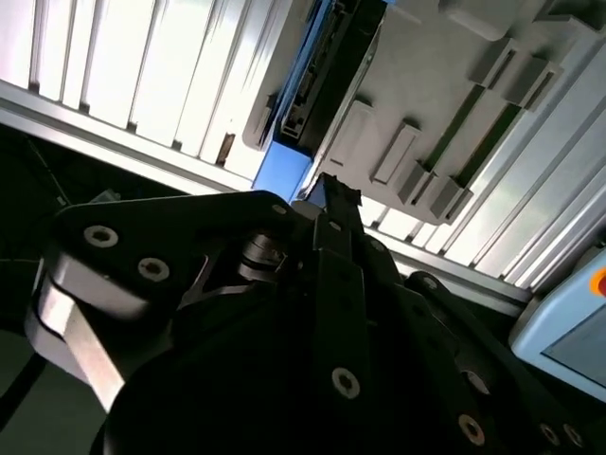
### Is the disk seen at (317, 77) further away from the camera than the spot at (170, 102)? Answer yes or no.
No.

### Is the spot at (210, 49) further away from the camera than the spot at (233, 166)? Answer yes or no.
No.

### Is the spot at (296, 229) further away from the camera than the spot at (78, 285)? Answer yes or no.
Yes.

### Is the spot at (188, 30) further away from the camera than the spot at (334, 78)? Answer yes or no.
Yes.

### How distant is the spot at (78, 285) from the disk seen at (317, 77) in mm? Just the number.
123

